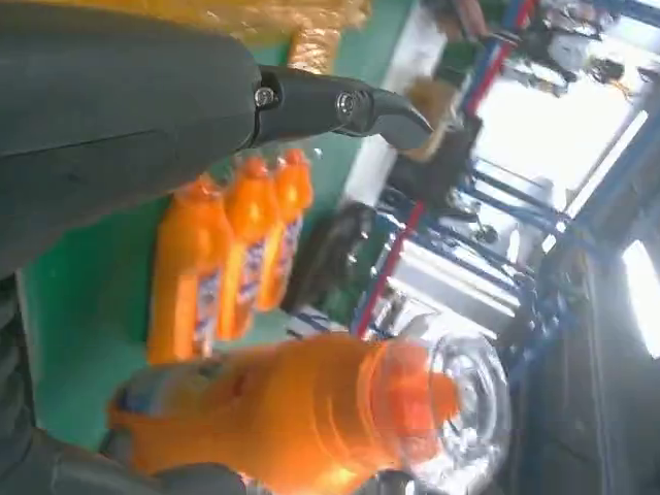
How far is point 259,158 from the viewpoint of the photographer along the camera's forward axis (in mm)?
509

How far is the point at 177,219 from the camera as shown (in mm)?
420

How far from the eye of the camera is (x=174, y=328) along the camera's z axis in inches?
17.79

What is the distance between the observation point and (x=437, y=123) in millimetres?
1222
